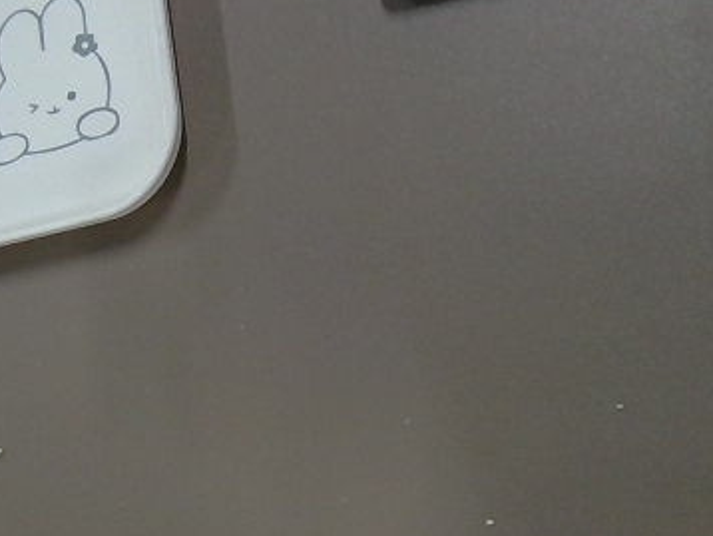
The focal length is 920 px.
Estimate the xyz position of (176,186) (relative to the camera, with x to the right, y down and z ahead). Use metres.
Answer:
(-0.068, -0.031, 0.347)

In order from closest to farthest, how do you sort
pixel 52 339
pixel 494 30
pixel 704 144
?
pixel 704 144, pixel 494 30, pixel 52 339

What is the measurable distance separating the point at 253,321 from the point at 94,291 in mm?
67

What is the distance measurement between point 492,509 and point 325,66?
0.544 ft

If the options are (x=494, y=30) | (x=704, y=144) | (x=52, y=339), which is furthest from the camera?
(x=52, y=339)

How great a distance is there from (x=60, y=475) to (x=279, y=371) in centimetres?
9.7

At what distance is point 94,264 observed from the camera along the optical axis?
1.153 feet

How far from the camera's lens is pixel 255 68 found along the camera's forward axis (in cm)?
34.6

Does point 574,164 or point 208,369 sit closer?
point 574,164

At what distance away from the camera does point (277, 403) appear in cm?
32.3

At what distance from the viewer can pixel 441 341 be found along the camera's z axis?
1.019 ft

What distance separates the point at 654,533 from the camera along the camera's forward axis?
284 mm

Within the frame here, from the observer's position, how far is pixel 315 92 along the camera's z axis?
33.8 centimetres

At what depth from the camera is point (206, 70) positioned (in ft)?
1.153

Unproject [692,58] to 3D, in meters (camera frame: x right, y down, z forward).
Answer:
(0.106, -0.066, 0.303)

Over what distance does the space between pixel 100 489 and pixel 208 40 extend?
0.174 metres

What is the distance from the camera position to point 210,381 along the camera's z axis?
1.086 feet

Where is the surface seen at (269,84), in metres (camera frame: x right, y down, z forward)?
(-0.032, -0.068, 0.343)

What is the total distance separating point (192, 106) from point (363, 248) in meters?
0.089

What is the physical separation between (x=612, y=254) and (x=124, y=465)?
0.617 ft

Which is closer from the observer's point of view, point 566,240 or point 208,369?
point 566,240

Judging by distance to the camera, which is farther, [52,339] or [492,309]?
[52,339]

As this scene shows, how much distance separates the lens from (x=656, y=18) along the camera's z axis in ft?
1.012
